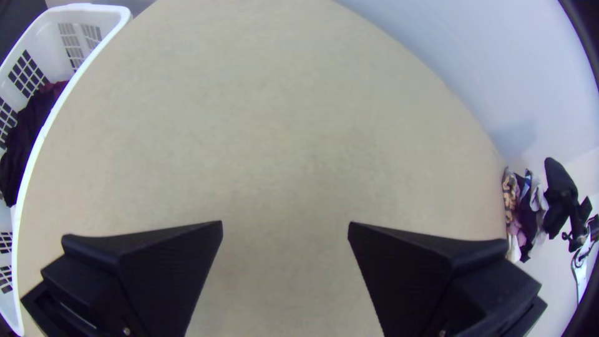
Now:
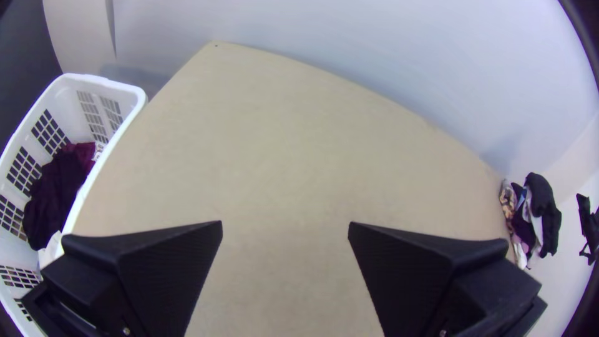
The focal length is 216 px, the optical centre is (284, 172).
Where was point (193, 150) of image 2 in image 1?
[178, 68]
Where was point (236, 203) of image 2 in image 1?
[227, 135]
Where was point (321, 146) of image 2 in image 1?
[338, 80]
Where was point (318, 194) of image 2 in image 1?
[333, 135]
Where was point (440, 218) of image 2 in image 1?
[453, 188]
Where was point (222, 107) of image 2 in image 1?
[220, 23]
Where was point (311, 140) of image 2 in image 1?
[327, 71]
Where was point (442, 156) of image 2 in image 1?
[458, 123]
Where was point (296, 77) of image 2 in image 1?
[311, 6]
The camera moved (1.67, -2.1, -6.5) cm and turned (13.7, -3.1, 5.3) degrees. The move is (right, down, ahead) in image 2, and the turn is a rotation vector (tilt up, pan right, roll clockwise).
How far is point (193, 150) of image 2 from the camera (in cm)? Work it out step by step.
Same point in image 1: (178, 68)
Lens distortion: too large to triangulate
Depth ≈ 28.2 cm
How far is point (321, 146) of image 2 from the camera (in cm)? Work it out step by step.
Same point in image 1: (338, 80)
Lens distortion: too large to triangulate
Depth ≈ 33.6 cm
